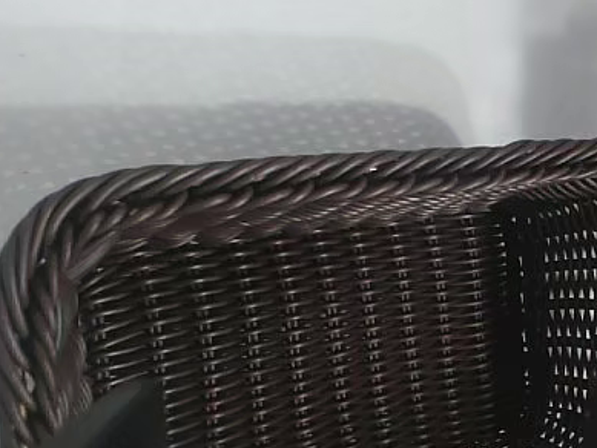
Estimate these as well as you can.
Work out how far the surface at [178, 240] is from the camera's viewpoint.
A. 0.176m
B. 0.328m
B.
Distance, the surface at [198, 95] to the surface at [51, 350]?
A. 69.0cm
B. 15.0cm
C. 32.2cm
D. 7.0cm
B.
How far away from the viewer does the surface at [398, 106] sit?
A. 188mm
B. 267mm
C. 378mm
C.
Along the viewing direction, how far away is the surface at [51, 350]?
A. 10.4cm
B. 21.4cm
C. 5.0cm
B.
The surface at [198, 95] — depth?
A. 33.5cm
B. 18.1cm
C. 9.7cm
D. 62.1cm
A.
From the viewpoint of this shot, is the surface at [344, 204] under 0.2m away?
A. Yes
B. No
B.
